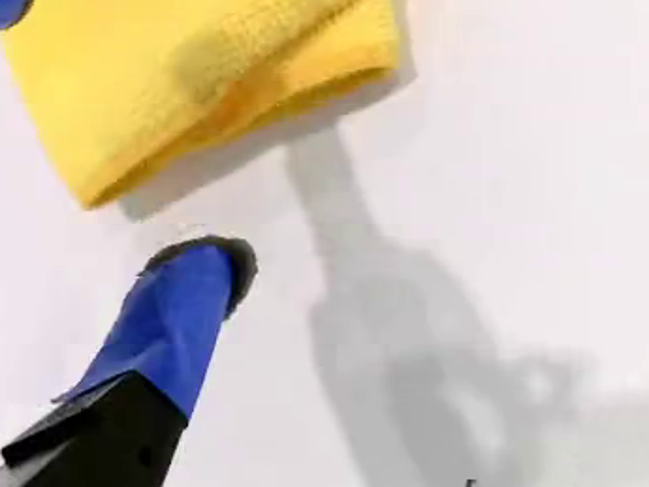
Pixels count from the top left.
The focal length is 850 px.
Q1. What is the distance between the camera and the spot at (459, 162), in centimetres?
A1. 19.0 cm

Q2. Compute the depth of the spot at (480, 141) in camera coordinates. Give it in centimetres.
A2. 18.7 cm

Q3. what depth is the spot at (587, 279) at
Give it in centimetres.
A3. 18.3 cm

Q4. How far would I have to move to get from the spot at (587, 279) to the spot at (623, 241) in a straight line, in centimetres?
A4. 1.1 cm

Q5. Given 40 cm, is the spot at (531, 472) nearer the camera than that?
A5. Yep

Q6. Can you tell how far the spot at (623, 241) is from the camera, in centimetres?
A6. 17.8 cm

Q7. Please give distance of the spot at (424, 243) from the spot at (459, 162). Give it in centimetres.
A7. 2.1 cm

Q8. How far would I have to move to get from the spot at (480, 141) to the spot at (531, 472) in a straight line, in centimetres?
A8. 7.3 cm

